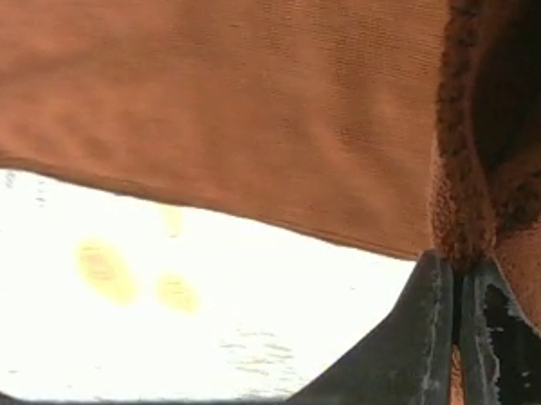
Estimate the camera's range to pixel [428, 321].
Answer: About 0.103 m
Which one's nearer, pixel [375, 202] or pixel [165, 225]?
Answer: Pixel [375, 202]
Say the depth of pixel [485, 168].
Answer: About 0.125 m
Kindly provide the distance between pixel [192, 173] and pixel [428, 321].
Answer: About 0.228 m
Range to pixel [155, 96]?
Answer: About 0.316 m
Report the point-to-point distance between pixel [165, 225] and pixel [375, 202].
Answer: About 0.107 m
